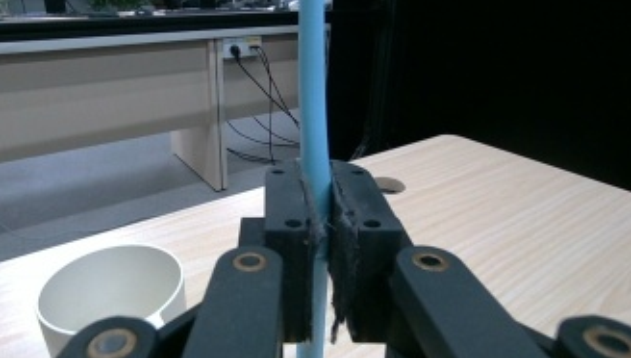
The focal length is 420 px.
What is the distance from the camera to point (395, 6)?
139.5 centimetres

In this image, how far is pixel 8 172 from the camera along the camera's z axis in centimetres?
193.5

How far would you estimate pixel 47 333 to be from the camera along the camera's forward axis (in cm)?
18.6

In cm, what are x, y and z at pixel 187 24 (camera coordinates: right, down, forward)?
(-33.4, -40.5, 105.3)

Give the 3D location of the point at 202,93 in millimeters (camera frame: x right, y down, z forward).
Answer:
(-461, -350, 1665)

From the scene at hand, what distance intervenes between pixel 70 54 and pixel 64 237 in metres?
0.670

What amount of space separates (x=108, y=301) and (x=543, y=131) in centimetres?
119.4

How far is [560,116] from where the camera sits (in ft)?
3.681

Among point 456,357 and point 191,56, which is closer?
point 456,357

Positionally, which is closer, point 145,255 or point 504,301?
point 145,255

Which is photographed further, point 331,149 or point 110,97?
point 331,149

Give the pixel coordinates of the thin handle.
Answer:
(314, 79)

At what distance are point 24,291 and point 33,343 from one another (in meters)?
0.067

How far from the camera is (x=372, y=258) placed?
0.081 m

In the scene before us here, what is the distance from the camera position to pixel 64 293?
0.222 m

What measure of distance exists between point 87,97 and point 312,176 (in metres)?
1.540

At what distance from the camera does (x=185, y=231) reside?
1.413ft

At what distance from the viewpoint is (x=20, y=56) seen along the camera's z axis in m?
1.211
